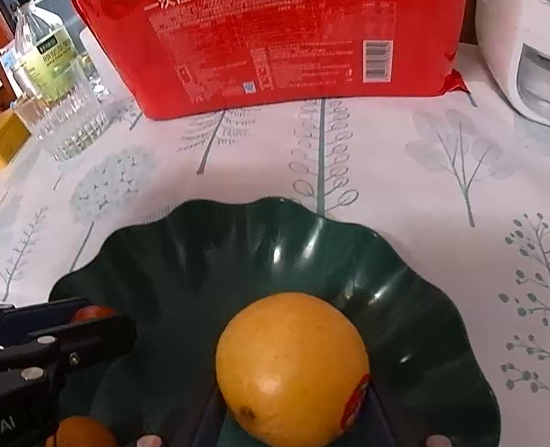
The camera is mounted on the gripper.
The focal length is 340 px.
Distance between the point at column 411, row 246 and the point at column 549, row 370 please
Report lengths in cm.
That's roughly 10.1 cm.
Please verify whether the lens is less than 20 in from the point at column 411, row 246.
Yes
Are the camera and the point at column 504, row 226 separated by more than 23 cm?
No
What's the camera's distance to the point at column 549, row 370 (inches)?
4.4 in, roughly.
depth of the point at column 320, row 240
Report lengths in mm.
Maybe 154 mm.
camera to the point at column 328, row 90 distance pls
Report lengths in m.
Close to 0.259 m.
